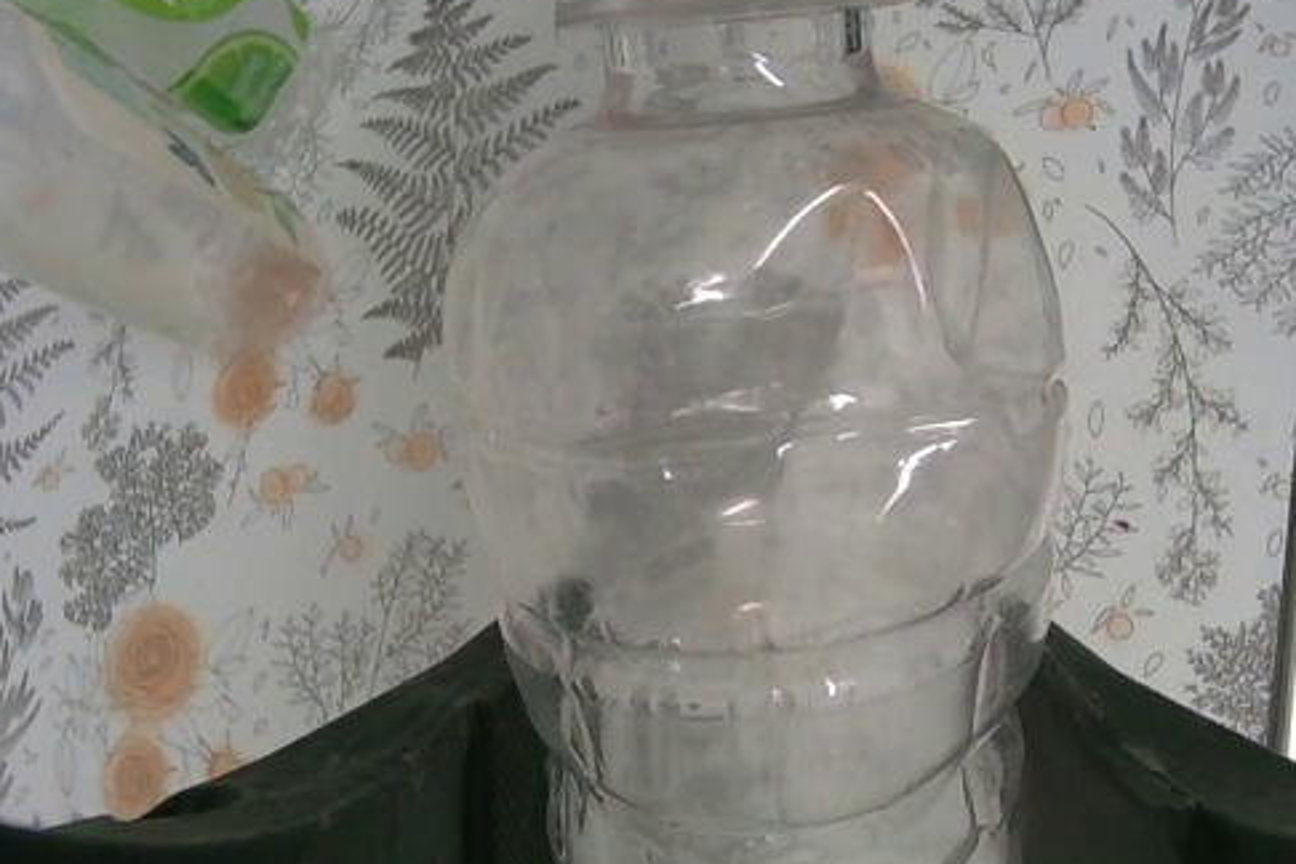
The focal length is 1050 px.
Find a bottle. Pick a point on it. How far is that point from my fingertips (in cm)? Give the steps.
Where the fingertips would meet: at (785, 606), depth ≈ 14.9 cm
Bottle: at (73, 180), depth ≈ 29.2 cm
Ahead = object depth - fingertip depth = 29.2 - 14.9 = 14.3 cm
Right of the fingertips ≈ -20.0 cm
Down from the fingertips ≈ -10.2 cm
Distance = √(ahead² + right² + down²) = √(14.3² + (-20.0)² + (-10.2)²) = 26.6 cm
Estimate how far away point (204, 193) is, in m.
0.33
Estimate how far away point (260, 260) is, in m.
0.36
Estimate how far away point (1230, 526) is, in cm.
31.3
